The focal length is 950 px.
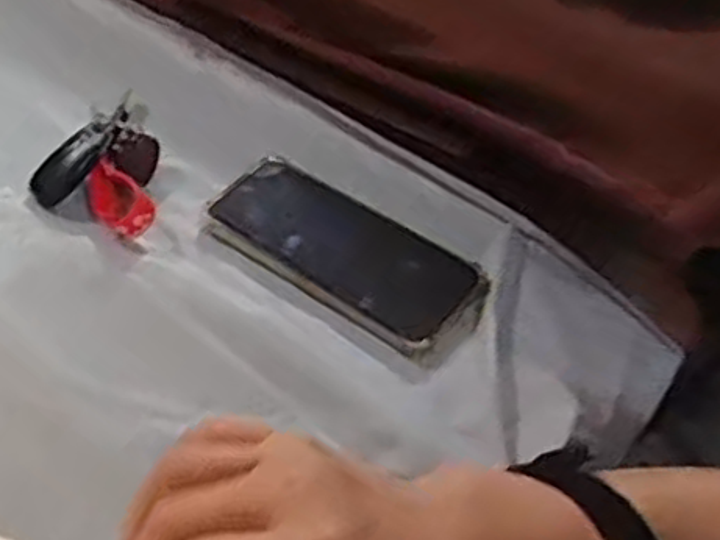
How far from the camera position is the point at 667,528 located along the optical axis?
38.4cm

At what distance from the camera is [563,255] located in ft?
2.01

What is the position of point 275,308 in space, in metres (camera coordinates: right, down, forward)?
(-0.049, 0.022, 0.551)

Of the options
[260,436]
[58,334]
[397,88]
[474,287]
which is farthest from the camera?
[397,88]

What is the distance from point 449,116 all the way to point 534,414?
214 mm

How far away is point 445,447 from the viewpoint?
501mm

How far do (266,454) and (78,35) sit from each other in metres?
0.54

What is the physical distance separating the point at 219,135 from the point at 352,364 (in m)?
0.23

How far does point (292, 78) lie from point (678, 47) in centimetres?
26.1

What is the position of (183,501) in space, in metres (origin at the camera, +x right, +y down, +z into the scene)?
(-0.056, 0.073, 0.299)

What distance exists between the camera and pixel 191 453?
1.037ft

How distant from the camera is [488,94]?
1.958ft

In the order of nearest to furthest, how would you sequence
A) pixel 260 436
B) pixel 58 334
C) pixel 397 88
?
pixel 260 436, pixel 58 334, pixel 397 88

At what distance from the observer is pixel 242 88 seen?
2.276 feet

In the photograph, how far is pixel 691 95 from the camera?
608mm

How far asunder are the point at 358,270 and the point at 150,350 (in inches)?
5.27

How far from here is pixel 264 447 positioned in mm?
319

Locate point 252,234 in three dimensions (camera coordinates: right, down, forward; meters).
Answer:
(-0.066, -0.022, 0.584)

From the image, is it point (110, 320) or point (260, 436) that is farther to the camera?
point (110, 320)

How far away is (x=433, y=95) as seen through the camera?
2.093 ft

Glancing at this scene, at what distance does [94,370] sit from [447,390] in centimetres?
19.0

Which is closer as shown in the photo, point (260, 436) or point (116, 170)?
point (260, 436)
